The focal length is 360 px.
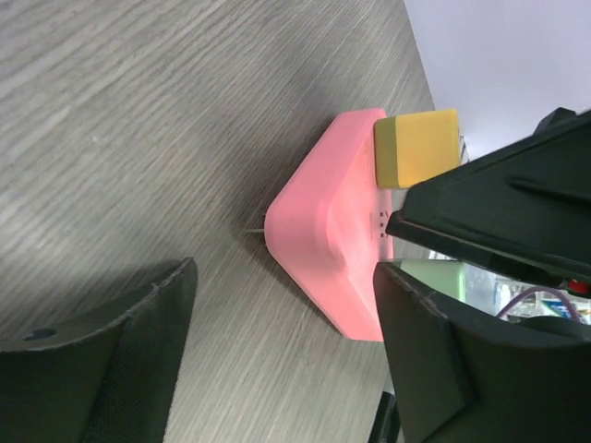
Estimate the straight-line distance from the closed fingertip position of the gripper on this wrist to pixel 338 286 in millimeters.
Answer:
36

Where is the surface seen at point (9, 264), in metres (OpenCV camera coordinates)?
(-0.083, 0.012, 0.104)

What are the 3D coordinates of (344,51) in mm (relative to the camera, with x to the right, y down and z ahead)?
(34, -122, 256)

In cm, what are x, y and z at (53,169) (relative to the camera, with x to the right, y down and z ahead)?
(-7.7, -1.7, 11.3)

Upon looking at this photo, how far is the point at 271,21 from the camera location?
0.639 ft

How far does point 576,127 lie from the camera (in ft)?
0.373

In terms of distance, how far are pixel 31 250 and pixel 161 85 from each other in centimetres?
7.6

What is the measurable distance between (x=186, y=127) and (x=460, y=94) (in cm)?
39.9

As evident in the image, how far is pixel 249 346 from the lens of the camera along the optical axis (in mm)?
179

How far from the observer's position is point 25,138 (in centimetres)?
10.7

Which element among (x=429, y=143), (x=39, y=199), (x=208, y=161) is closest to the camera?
(x=39, y=199)

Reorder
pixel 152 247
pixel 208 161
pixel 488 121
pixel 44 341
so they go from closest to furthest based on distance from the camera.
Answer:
pixel 44 341
pixel 152 247
pixel 208 161
pixel 488 121

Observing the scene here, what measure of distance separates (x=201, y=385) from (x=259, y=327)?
1.58 inches

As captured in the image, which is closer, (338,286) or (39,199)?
(39,199)

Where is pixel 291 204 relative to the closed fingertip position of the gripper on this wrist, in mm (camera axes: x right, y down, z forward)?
(1, -27, 9)

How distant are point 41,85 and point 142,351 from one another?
0.285 feet

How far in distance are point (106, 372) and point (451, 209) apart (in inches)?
4.34

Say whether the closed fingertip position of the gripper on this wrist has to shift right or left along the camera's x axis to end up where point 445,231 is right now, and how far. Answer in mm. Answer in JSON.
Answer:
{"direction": "right", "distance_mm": 54}

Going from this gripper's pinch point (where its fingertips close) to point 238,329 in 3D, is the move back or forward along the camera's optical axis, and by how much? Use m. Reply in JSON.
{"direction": "forward", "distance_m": 0.023}

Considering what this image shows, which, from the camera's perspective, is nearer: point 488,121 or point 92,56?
point 92,56

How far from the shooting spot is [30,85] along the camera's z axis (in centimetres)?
10.8

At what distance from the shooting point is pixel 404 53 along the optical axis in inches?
13.64

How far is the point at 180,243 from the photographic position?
149 mm

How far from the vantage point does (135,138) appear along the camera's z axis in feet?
0.440

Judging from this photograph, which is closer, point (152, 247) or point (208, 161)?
point (152, 247)

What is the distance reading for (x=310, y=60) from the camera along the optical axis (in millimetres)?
223

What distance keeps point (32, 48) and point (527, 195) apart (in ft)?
0.533
